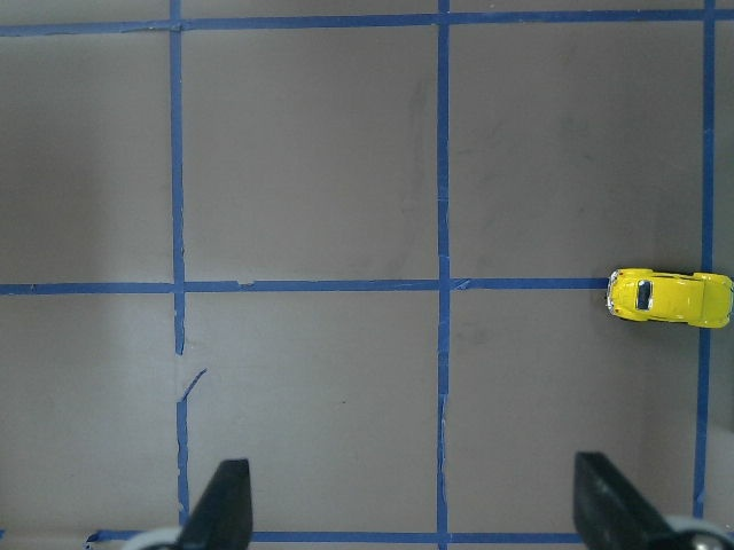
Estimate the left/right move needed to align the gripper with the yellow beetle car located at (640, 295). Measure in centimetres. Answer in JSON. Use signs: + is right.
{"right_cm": 21.8}

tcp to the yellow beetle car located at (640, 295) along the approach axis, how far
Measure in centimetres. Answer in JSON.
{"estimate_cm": 29.4}

